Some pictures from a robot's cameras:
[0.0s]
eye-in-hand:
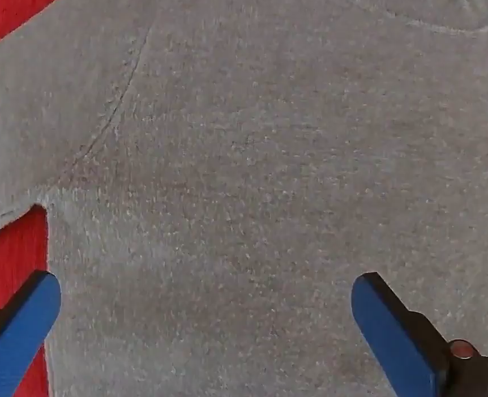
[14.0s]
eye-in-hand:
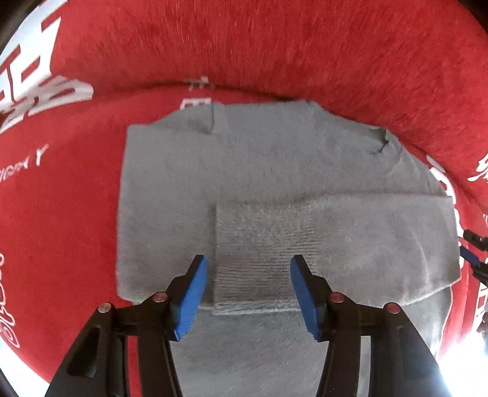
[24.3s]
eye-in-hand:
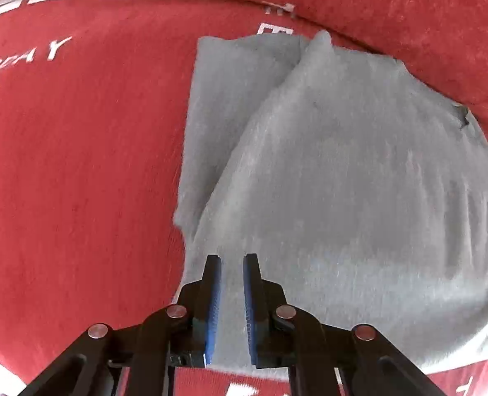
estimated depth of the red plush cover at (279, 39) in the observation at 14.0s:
130mm.
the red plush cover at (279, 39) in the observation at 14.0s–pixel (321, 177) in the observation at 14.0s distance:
139mm.
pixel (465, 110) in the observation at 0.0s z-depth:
172mm.
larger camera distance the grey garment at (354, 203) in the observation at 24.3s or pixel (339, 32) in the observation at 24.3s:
Pixel (339, 32) in the observation at 24.3s.
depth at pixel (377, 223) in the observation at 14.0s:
160mm.
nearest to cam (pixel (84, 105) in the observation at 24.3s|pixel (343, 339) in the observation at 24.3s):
Pixel (343, 339) in the observation at 24.3s.
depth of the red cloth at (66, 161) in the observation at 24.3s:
167mm.
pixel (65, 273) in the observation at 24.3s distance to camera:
155mm.
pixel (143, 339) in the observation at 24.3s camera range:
60mm.
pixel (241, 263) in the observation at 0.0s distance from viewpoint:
164mm.
